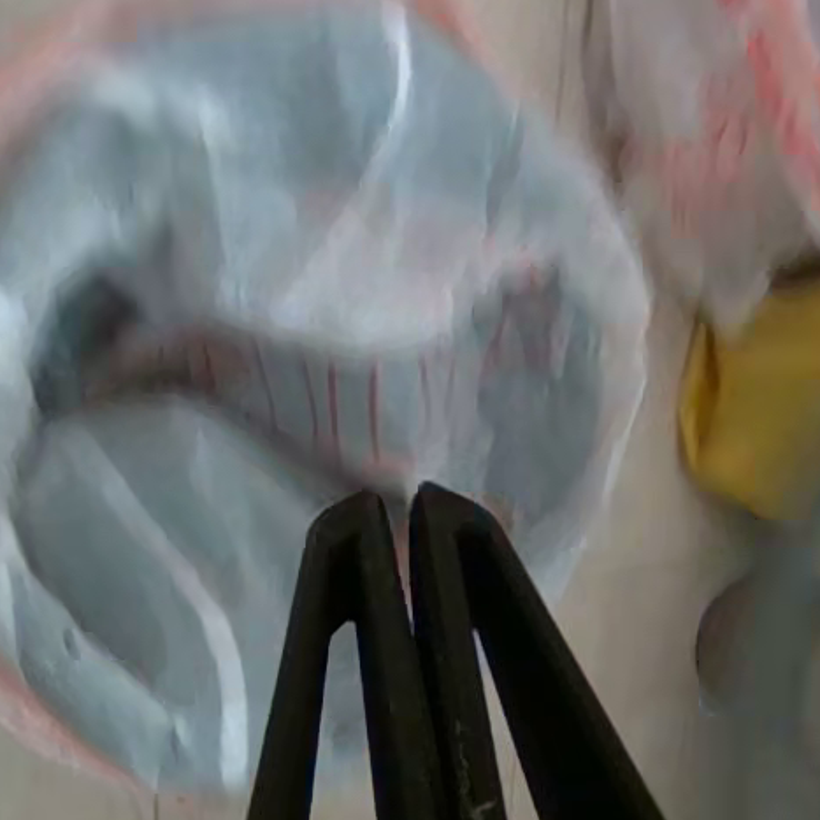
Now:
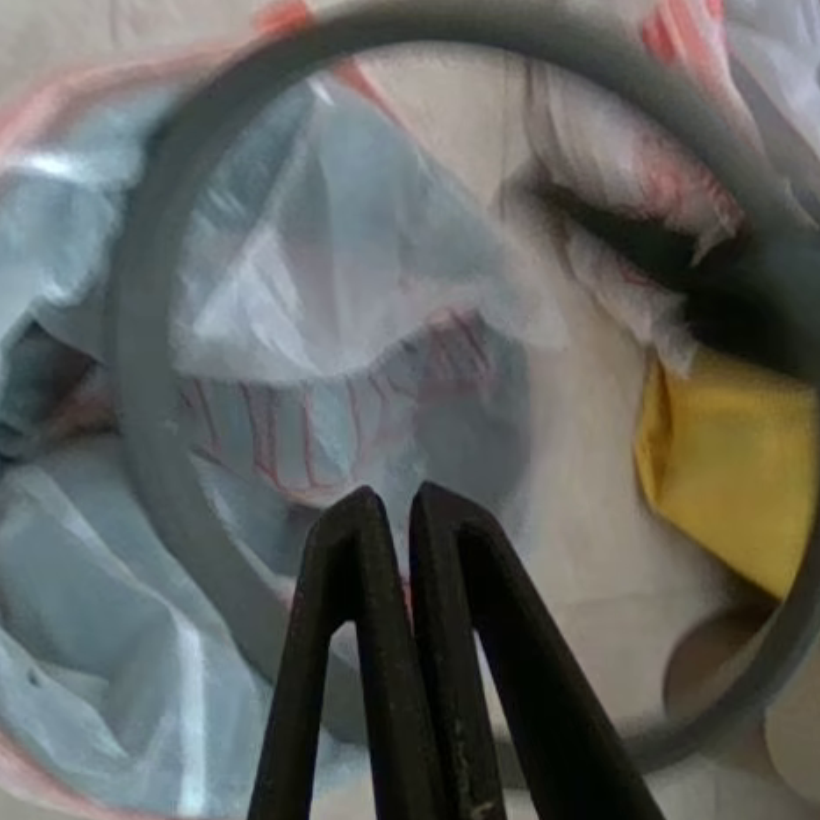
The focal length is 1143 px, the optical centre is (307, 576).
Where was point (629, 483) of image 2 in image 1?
[671, 445]
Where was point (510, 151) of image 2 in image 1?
[565, 88]
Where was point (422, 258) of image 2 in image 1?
[506, 216]
